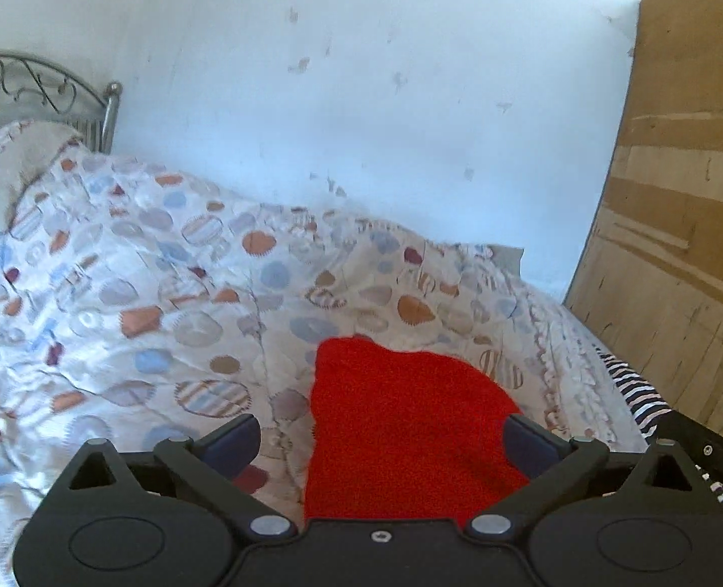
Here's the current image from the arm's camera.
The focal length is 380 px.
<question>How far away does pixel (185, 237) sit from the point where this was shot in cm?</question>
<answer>64 cm</answer>
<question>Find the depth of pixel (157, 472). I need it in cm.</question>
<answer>8 cm</answer>
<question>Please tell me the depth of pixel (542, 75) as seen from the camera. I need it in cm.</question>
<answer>126 cm</answer>
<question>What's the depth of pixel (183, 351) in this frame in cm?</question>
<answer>43 cm</answer>
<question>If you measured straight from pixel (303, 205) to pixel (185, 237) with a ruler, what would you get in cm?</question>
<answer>92 cm</answer>
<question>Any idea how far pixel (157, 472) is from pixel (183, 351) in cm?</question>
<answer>39 cm</answer>
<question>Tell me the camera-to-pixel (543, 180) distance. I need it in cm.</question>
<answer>141 cm</answer>
